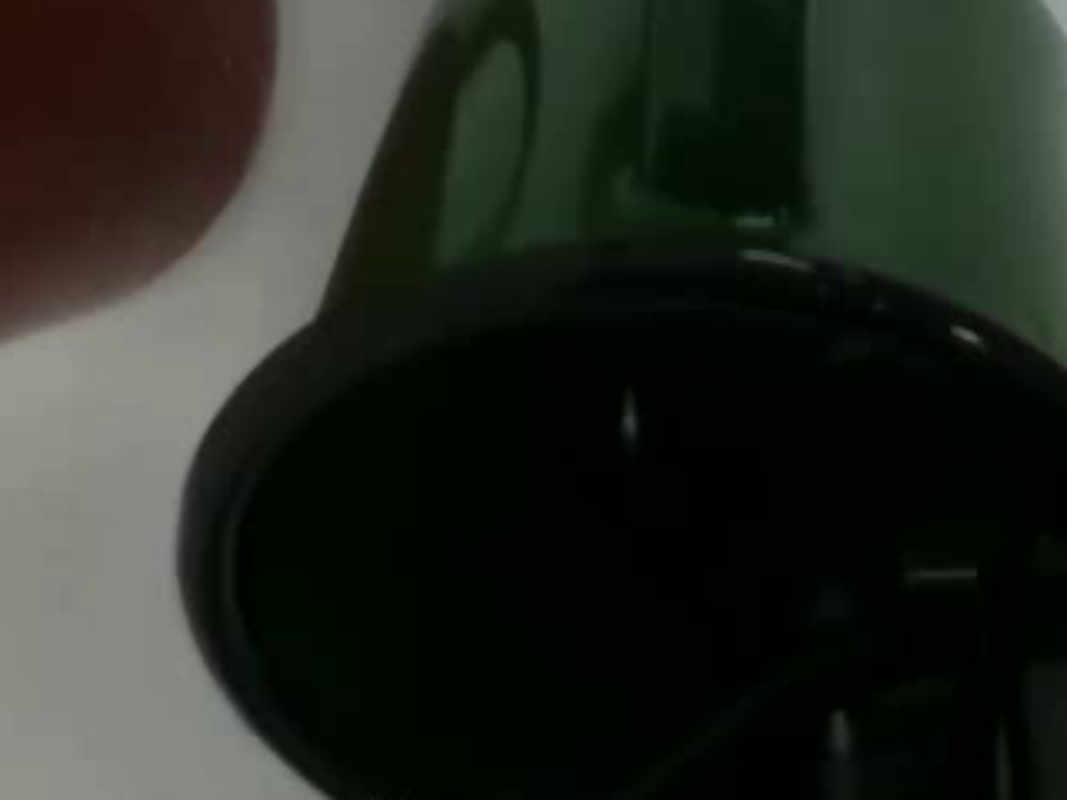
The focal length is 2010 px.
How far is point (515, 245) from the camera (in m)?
0.15
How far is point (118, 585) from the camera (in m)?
0.28
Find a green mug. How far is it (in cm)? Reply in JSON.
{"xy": [795, 208], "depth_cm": 15.3}
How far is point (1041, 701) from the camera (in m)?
0.12
